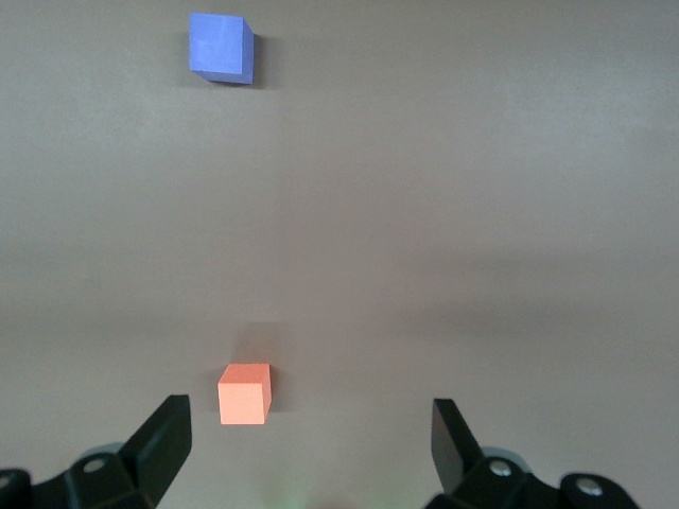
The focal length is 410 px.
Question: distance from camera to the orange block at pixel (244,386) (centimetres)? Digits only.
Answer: 55.6

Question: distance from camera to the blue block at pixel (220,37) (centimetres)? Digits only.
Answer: 45.6

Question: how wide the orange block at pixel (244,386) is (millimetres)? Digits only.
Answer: 73

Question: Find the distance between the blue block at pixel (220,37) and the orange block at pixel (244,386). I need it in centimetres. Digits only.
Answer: 43.4

